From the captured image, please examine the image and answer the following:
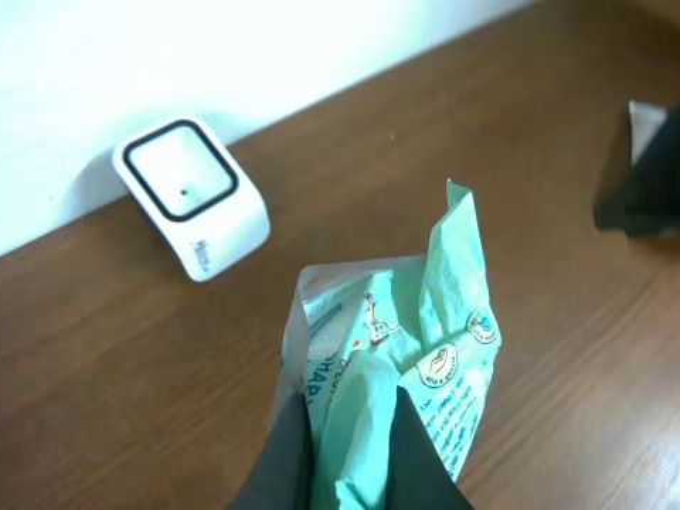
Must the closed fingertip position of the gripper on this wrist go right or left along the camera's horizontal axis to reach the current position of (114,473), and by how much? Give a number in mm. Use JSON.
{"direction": "left", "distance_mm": 168}

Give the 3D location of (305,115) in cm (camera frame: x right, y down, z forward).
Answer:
(-4.2, -17.0, 56.1)

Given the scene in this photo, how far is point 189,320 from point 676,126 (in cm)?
37.3

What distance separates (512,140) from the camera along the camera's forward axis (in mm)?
554

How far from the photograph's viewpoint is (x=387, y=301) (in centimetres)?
10.8

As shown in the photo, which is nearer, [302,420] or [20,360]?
[302,420]

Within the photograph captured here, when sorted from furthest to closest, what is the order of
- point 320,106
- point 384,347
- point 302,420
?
point 320,106
point 384,347
point 302,420

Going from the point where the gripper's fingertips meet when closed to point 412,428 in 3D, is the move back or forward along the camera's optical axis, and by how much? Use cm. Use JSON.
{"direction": "back", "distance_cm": 2.2}

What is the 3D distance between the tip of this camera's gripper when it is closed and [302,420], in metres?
0.019

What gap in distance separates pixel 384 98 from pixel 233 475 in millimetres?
459

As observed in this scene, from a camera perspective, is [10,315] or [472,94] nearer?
[10,315]

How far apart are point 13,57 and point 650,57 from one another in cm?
79.4

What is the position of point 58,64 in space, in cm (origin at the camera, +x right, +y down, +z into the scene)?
(-21.6, -14.7, 35.8)

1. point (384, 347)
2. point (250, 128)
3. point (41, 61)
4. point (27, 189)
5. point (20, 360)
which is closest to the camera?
point (384, 347)

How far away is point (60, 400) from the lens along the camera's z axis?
367 millimetres

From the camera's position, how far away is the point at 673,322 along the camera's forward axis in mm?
426

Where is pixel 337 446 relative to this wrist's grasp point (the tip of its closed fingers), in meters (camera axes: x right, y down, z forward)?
(-0.002, -0.004, -0.024)

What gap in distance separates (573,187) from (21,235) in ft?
1.887

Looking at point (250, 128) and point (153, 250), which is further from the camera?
point (250, 128)

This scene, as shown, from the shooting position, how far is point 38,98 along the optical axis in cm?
36.6

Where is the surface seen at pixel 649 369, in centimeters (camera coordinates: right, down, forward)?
(27.7, 10.2, 39.9)

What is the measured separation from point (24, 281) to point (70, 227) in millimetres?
65

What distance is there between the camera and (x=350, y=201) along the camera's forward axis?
0.490 meters

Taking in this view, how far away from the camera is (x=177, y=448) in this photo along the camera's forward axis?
13.80 inches

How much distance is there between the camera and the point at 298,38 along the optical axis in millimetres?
487

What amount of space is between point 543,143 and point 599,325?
24.2 centimetres

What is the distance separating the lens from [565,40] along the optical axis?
0.683 meters
